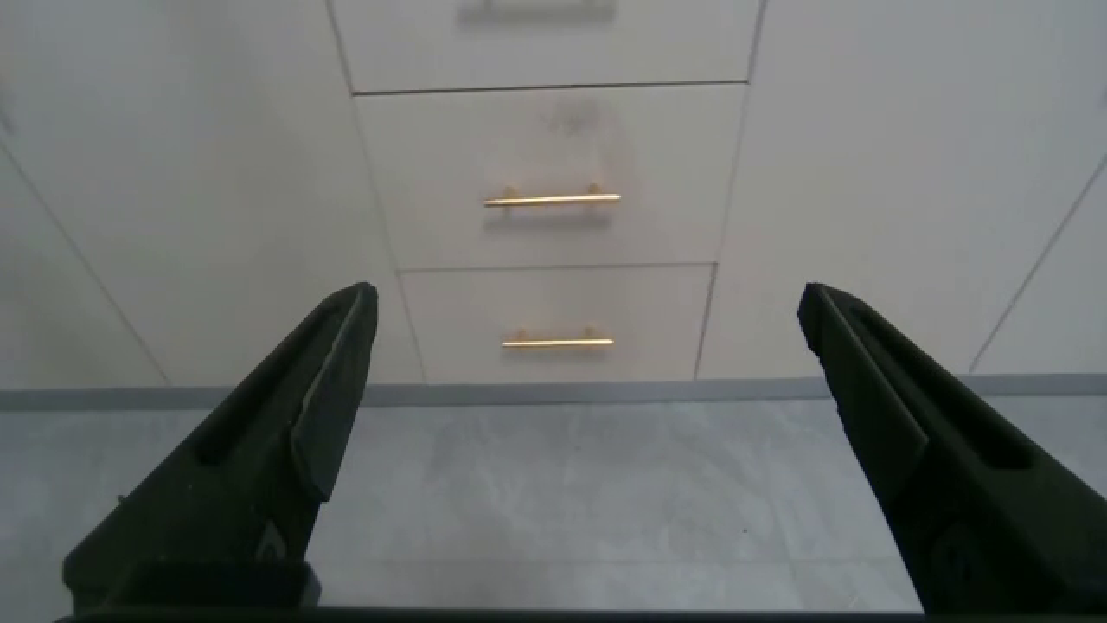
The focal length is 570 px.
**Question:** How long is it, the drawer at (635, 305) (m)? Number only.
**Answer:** 0.408

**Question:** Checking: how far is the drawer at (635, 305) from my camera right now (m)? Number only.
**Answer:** 0.778

